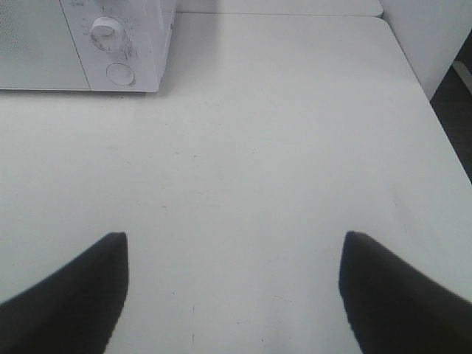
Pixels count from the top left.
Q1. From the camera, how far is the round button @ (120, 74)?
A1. 486 mm

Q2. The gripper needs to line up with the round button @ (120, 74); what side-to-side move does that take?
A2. left: 143 mm

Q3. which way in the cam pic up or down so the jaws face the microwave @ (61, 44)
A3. up

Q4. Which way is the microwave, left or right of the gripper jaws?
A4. left

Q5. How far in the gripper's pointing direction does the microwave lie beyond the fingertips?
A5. 376 mm

